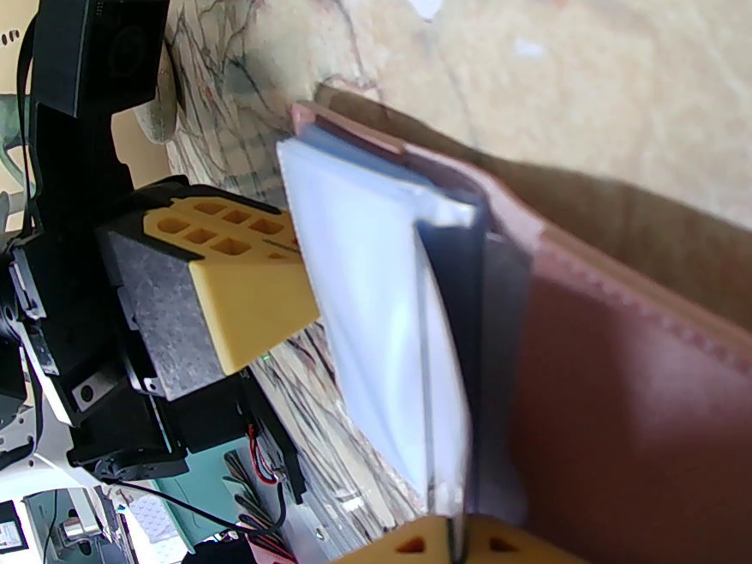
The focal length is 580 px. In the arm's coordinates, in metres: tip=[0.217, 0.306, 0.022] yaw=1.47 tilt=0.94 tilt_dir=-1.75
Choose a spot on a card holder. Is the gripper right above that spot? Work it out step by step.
Card holder: at (653, 438)
Spot straight below the gripper: (527, 464)
Error right in the image ≈ 0.022 m
Error up in the image ≈ 0.023 m
Image right, in the arm's axes = (cos(yaw), sin(yaw)) = (cos(1.47), sin(1.47)) = (0.101, 0.995)
Image up, in the arm's axes = (-sin(yaw), cos(yaw)) = (-0.995, 0.101)
Move = error right × image right + error up × image up = 0.022 × (0.101, 0.995) + 0.023 × (-0.995, 0.101) = (-0.021, 0.024) m
Target = tip + move = (0.217, 0.306) + (-0.021, 0.024) = (0.196, 0.330) m
Distance to move = √((-0.021)² + 0.024²) = 0.032 m
Lined up (within 0.02 m)? 0.032 ≥ 0.02, so no
